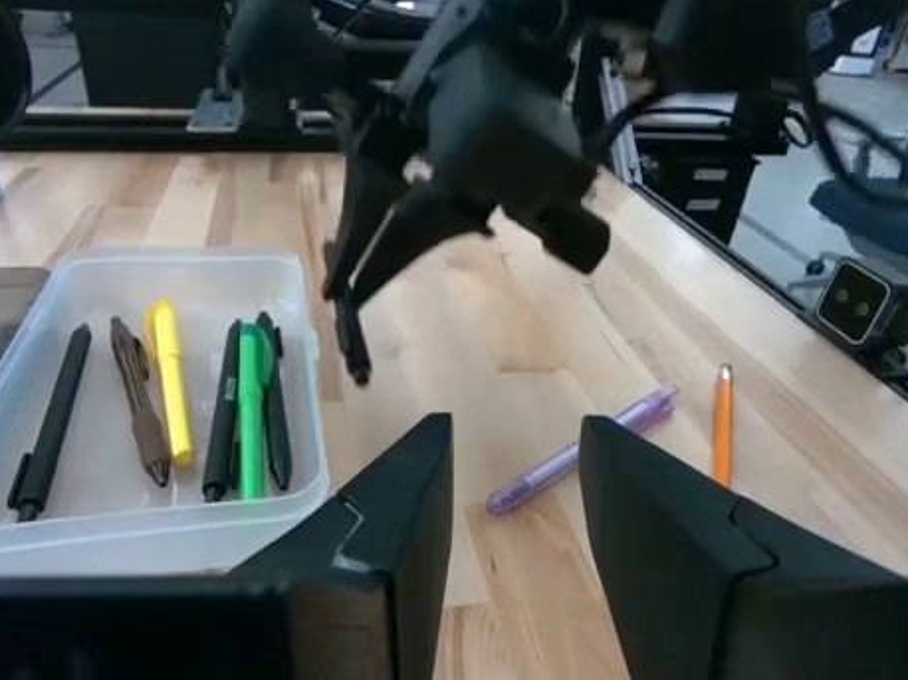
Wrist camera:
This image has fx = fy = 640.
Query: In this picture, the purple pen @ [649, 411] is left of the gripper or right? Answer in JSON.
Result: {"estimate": "right"}
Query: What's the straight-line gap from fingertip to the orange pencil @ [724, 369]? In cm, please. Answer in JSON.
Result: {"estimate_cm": 30.6}
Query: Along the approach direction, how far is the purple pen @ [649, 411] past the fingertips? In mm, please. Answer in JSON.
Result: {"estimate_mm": 206}
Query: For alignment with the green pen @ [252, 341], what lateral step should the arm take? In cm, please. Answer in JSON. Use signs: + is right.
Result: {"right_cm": -11.9}
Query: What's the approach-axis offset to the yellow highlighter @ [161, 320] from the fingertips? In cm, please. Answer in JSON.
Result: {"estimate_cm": 23.9}
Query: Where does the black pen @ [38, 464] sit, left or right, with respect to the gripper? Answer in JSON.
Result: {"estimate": "left"}
